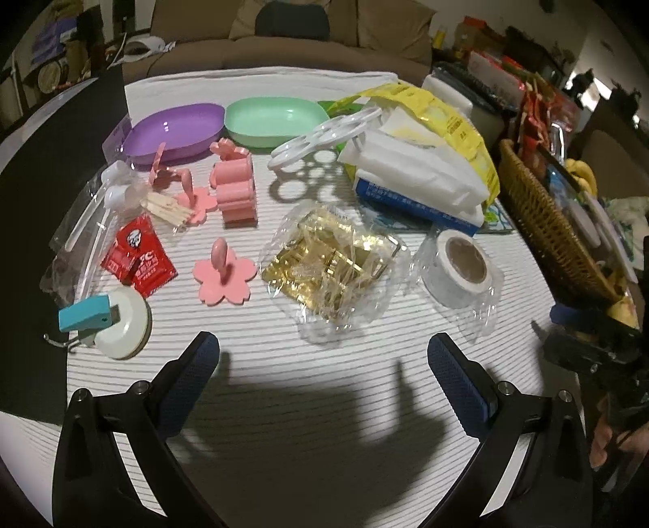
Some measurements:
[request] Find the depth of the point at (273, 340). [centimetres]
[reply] ~14.5cm
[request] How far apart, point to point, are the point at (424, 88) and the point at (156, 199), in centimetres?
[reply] ~51.0cm
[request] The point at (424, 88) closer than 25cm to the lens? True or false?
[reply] False
